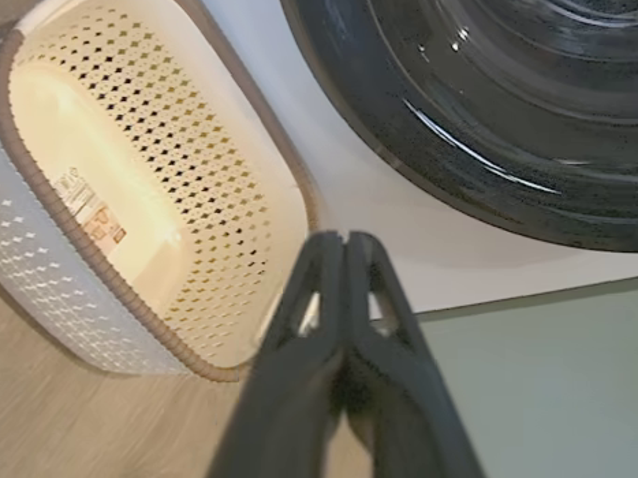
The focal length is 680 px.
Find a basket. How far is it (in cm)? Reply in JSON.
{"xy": [114, 175], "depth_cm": 60.4}
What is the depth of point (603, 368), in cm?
64.8
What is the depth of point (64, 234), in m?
0.392
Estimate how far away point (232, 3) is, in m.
0.544
